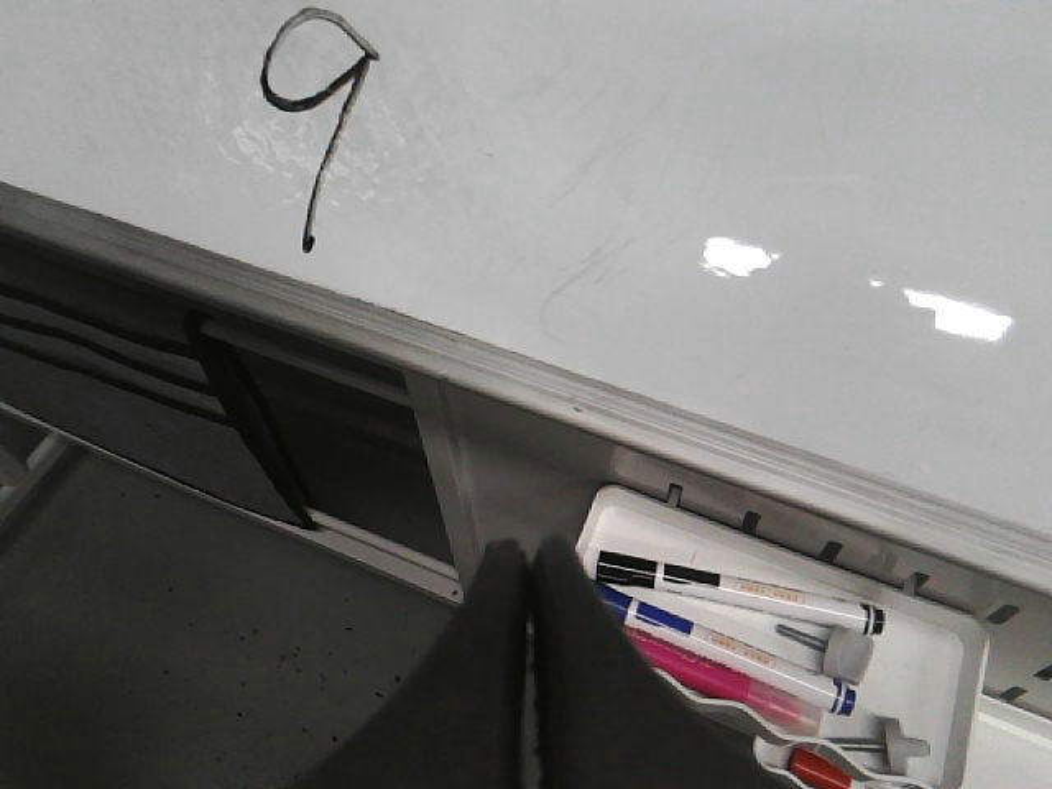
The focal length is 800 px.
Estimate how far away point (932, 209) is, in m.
0.253
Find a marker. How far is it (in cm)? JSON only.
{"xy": [615, 567], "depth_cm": 42.4}
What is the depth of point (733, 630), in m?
0.411
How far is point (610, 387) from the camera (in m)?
0.300
